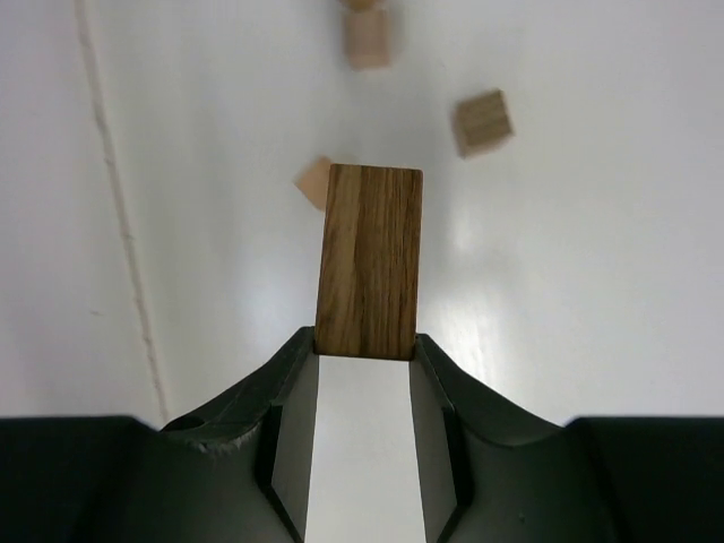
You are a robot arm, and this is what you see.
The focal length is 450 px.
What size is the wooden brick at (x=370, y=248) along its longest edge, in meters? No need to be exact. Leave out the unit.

0.06

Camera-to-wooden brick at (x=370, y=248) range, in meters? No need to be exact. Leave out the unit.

0.14

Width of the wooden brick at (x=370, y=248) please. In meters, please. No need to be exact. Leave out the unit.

0.03

